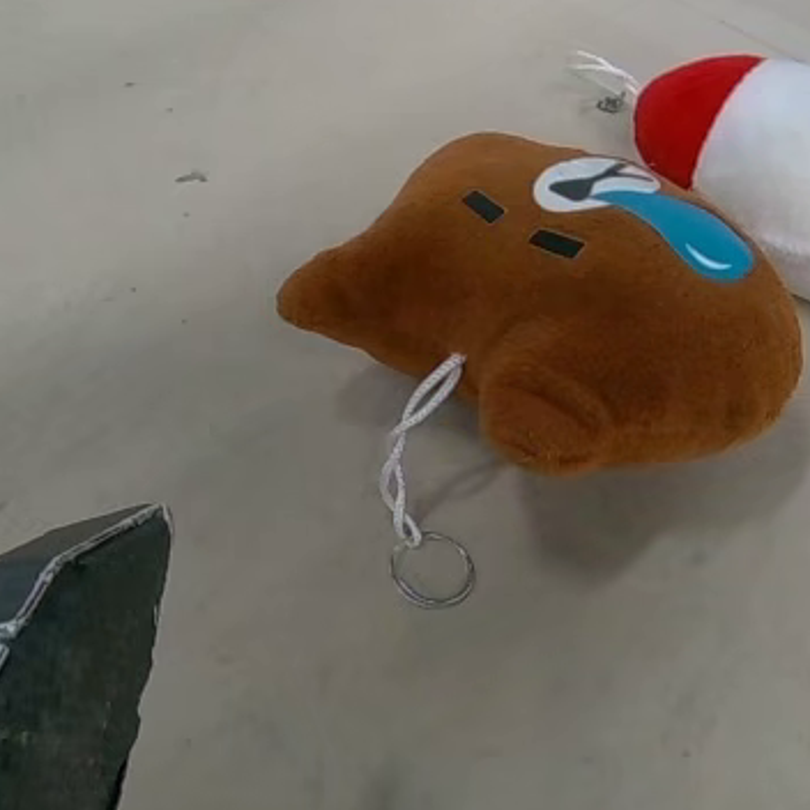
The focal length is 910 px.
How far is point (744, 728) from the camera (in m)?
0.163
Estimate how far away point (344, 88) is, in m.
0.289
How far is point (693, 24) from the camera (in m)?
0.324
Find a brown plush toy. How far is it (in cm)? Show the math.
Pixel: (622, 327)
Opposite edges: (396, 199), (762, 427)
Size in pixels = sqrt((762 - 396)^2 + (427 - 199)^2) = 431 px
True size: about 8.8 cm
Depth = focal length * true size / size in pixels = 910 * 8.8 / 431 = 18.6 cm
